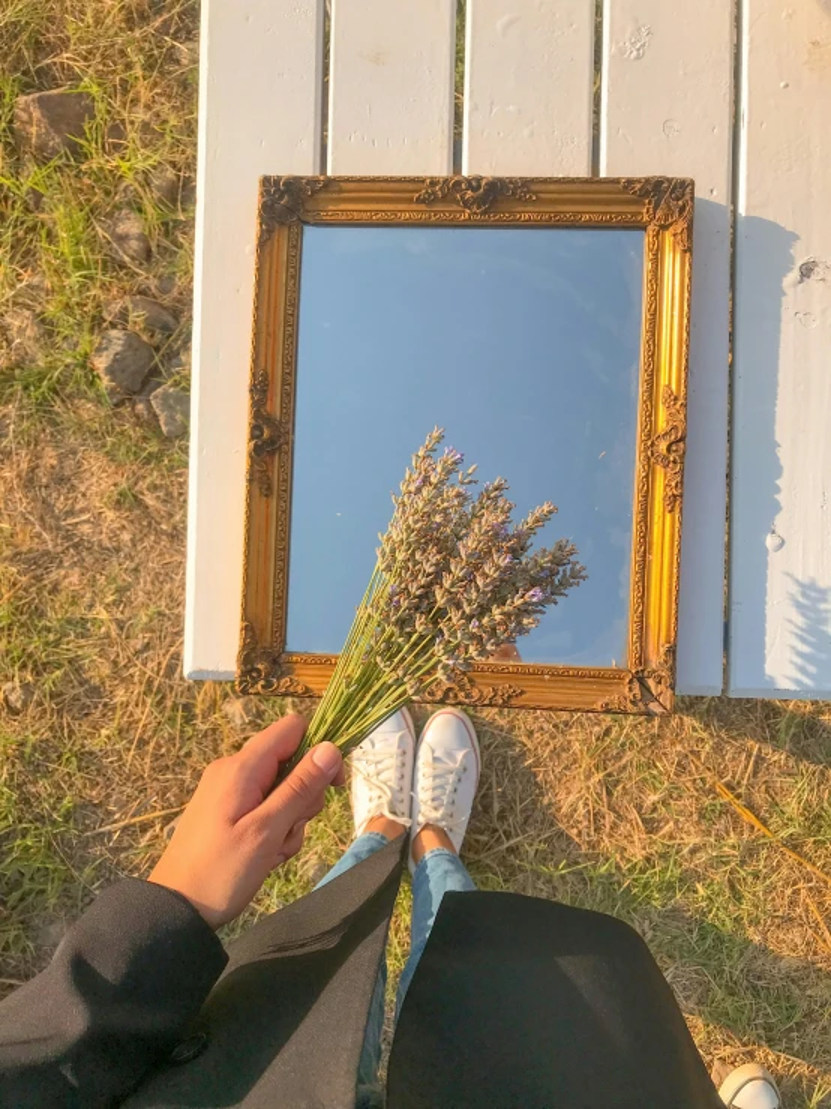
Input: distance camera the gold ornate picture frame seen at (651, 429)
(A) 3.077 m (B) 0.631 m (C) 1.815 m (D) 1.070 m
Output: D
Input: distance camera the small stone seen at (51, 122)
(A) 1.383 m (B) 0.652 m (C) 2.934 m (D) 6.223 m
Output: A
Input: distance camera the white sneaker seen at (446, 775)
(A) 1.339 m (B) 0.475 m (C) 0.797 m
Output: A
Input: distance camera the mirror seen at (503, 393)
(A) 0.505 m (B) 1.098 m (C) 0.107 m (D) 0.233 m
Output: B
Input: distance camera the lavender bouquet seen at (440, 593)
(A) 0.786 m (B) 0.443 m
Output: A
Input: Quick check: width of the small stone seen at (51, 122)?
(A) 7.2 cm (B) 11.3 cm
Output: B
